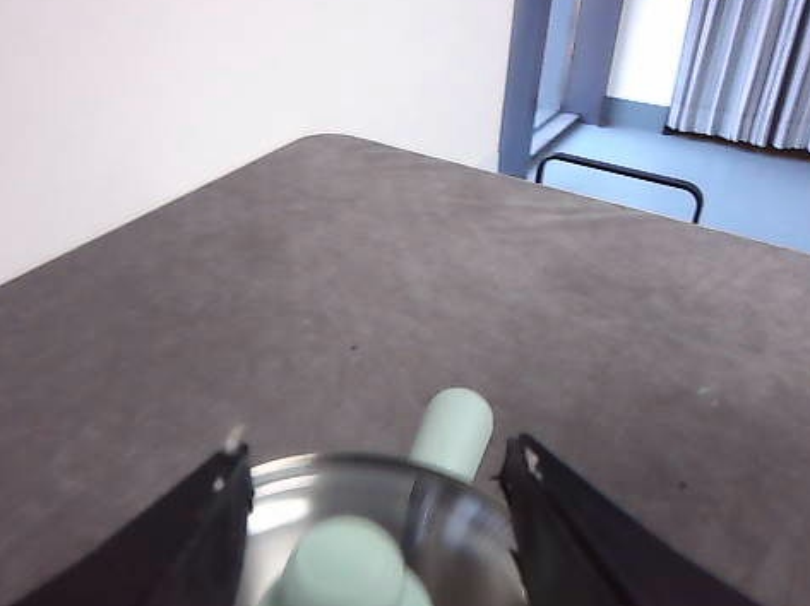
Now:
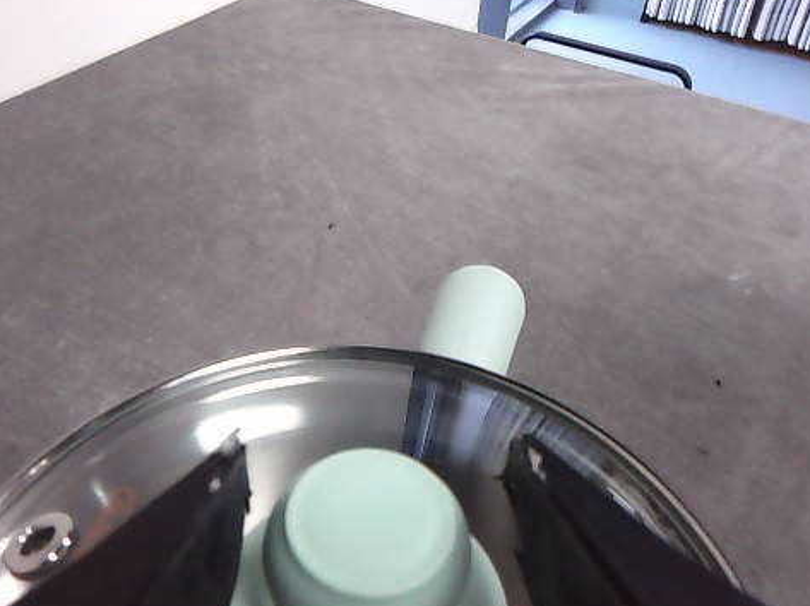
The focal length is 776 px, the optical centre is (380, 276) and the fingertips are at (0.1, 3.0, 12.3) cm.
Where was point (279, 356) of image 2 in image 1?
[298, 461]
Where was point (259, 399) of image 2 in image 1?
[289, 493]
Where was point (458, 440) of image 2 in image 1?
[447, 531]
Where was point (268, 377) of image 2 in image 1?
[295, 477]
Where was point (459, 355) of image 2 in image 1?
[436, 464]
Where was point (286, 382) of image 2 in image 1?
[303, 482]
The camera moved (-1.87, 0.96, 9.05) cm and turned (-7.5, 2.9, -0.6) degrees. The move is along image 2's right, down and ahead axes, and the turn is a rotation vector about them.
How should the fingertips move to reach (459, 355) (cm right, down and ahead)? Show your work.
Match in image 1: (436, 464)
Lens distortion: small
Corrected for the turn = (436, 464) rotated by (7.5, -2.9, 0.6) degrees = (394, 359)
Parallax in x = 394 − 459 = -65 px
Pixels from centre = 394 − 380 = 14 px
Depth = (focal length × move right − pixels from centre × move ahead) / parallax = (776 × (-1.87) − 14 × 9.05) / (-65) = (-1451.12 − 126.7) / (-65) = -1577.82 / (-65) = 24.3 cm
Right of the camera = (x − centre x) × depth / focal length = (459 − 380) × 24.3 / 776 = 2.5 cm
Down from the camera = (y − centre y) × depth / focal length = (355 − 276) × 24.3 / 776 = 2.5 cm
From the fingertips = (right, down, depth) − fingertips = (2.5, 2.5, 24.3) − (0.1, 3.0, 12.3) = (2.4, -0.5, 12.0) cm
If I closed now, would that point be between the fingertips? no
